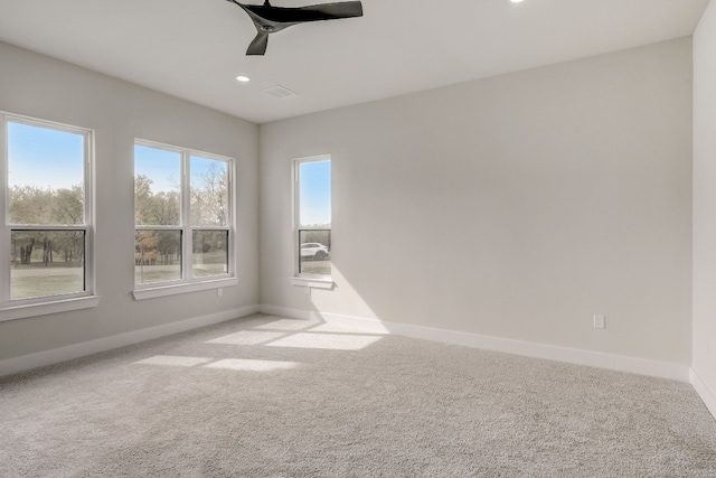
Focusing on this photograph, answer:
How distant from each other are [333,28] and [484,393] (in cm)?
306

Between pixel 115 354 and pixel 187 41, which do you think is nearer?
pixel 187 41

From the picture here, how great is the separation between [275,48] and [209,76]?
101 centimetres

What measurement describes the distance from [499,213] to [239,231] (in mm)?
3540

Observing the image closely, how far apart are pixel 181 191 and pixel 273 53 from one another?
2.30 metres

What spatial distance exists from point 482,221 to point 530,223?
0.47 metres

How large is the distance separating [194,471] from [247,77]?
140 inches

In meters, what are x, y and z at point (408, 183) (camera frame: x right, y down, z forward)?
(0.60, -0.65, 4.57)

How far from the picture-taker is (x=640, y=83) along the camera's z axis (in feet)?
11.0

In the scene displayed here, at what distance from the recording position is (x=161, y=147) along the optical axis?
4645mm

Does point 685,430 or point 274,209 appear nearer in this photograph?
point 685,430

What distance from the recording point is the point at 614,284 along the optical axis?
3486 mm

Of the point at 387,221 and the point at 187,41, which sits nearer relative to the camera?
the point at 187,41

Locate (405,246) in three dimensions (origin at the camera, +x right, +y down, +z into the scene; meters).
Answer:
(0.56, 0.09, 4.61)

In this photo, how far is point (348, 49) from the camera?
343 cm

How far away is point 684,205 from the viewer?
321cm

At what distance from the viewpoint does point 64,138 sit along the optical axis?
3789 mm

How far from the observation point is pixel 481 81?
13.5 feet

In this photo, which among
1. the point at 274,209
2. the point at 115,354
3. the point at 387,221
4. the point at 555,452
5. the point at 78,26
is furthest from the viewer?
the point at 274,209

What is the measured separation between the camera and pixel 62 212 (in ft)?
12.4

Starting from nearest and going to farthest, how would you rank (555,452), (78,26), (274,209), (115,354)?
(555,452)
(78,26)
(115,354)
(274,209)

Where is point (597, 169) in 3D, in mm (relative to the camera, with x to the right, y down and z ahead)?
(2168, -627, 3527)

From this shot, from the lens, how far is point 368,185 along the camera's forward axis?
4.87 metres
